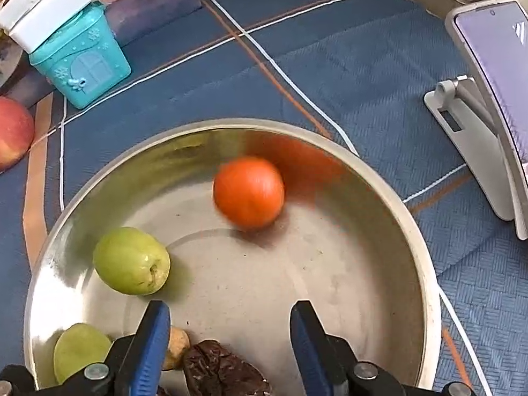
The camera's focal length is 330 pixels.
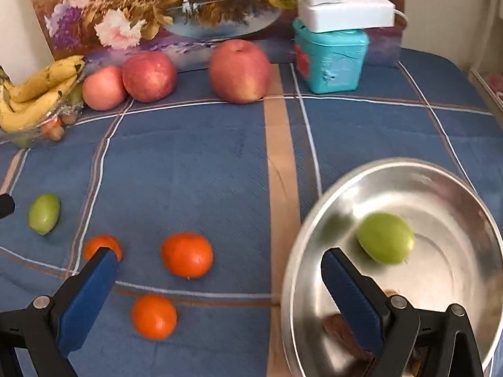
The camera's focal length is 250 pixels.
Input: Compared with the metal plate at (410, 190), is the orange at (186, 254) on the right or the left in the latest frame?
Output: left
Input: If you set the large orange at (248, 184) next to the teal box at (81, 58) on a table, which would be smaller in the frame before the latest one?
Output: the large orange
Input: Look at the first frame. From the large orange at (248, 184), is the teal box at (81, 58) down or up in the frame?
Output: up
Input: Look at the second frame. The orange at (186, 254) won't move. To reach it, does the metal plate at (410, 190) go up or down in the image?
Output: down
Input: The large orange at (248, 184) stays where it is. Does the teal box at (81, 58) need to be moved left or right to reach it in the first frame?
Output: right
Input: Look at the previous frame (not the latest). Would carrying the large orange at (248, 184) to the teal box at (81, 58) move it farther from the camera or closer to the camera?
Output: farther
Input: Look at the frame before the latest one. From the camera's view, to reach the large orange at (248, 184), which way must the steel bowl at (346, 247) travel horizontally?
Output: left
